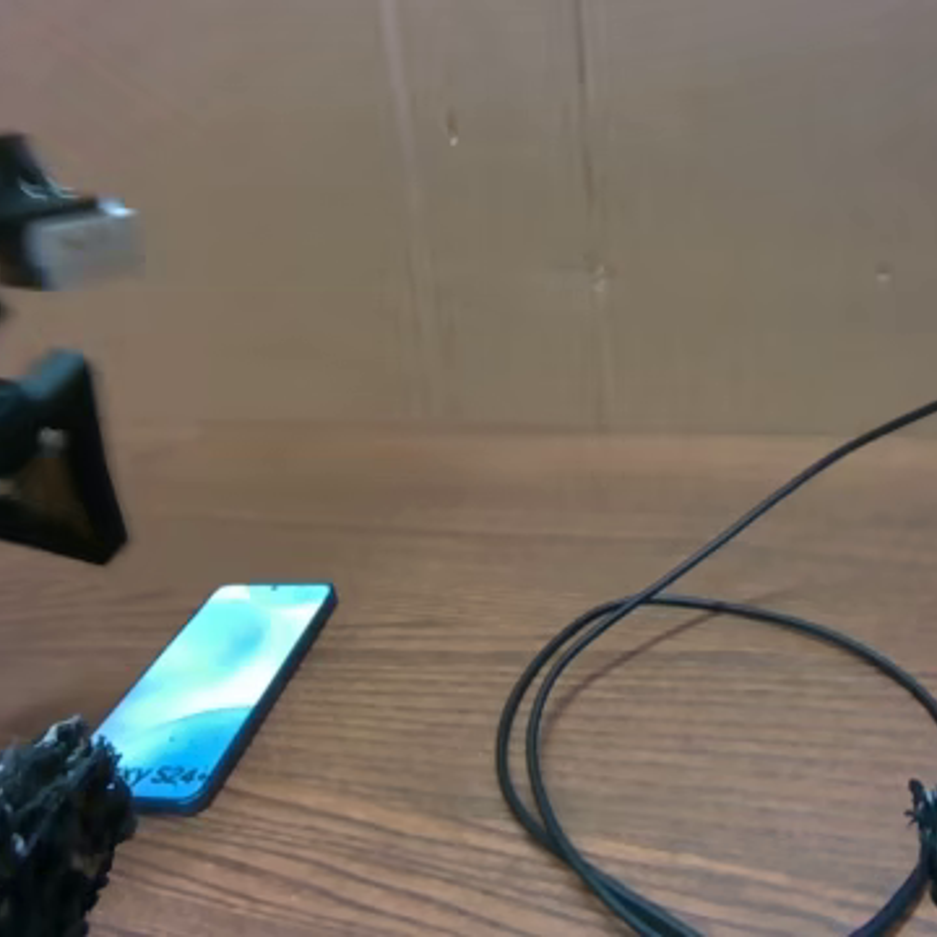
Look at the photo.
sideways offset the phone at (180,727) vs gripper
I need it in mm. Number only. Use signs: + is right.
-161
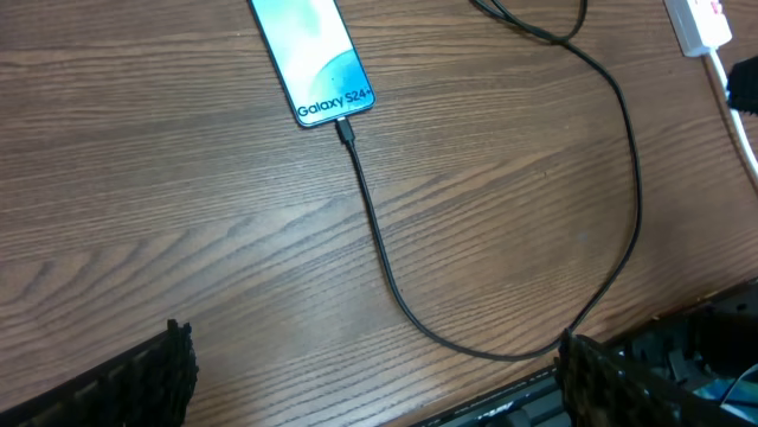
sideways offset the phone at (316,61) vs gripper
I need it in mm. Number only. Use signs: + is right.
-56
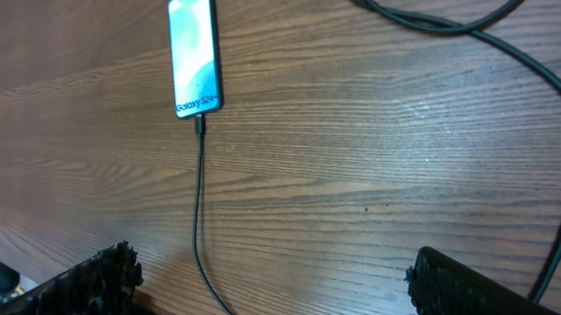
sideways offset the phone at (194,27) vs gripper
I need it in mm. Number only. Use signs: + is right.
-104
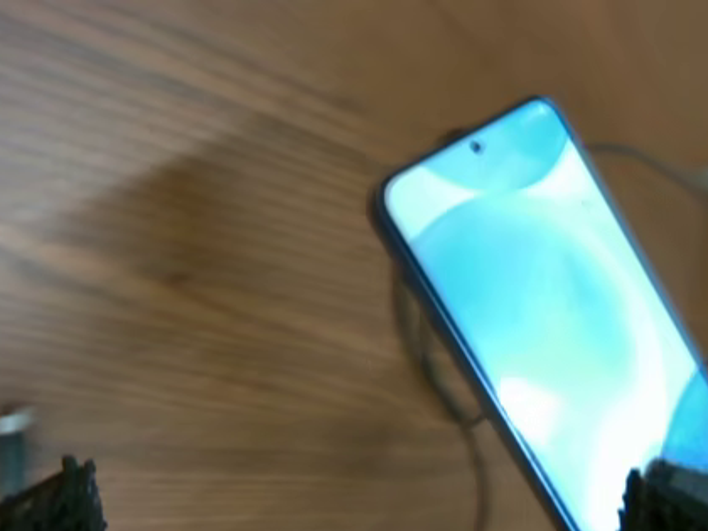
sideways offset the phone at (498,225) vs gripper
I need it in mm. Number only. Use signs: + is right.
+36
